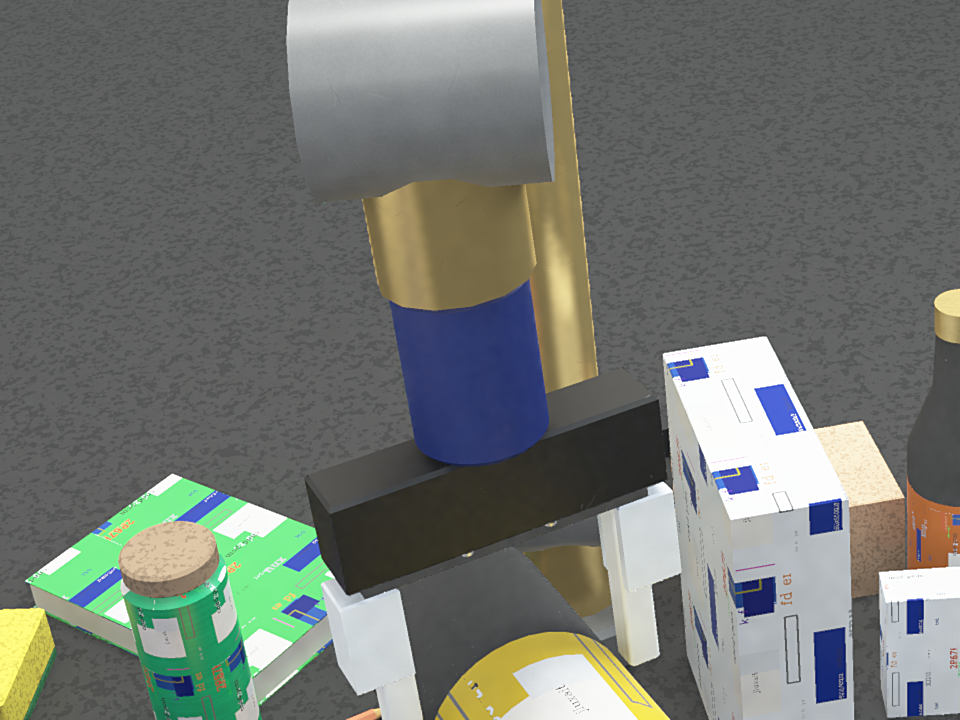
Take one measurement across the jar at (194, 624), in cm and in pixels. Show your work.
Physical span ≈ 6.0 cm
Endpoints: (134, 639), (237, 615)
Apparent span = √((237 - 134)² + (639 - 615)²) = 106 px
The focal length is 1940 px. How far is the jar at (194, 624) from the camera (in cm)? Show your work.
Distance = focal length · physical span / apparent span = 1940 · 6.0 / 106 = 109.8 cm
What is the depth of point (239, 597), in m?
1.254
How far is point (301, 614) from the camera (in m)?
1.231
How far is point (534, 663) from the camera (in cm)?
73.8
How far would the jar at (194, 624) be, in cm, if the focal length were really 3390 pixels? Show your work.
Distance = focal length · physical span / apparent span = 3390 · 6.0 / 106 = 191.9 cm
